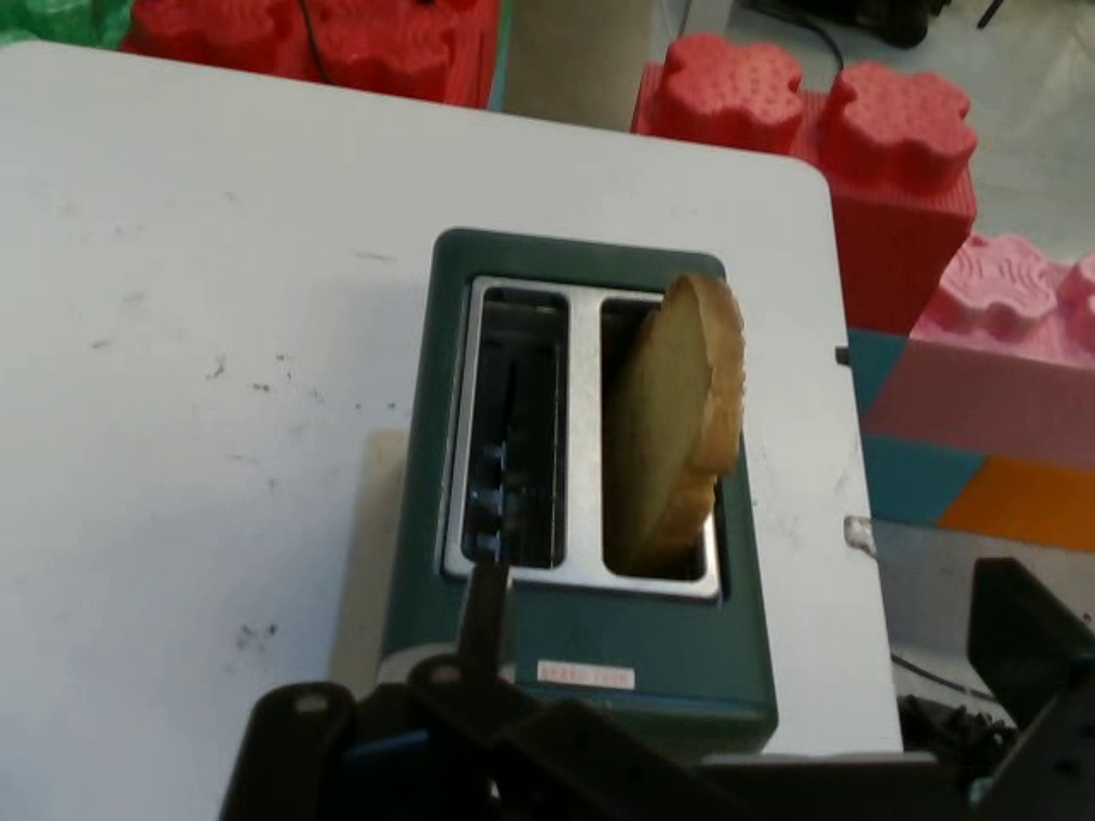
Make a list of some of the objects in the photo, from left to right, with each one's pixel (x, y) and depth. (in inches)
1. red toy block: [442, 50], 34.5 in
2. green toaster: [524, 337], 17.3 in
3. bread slice: [673, 414], 14.3 in
4. red toy block: [892, 149], 34.3 in
5. pink toy block: [1000, 360], 39.9 in

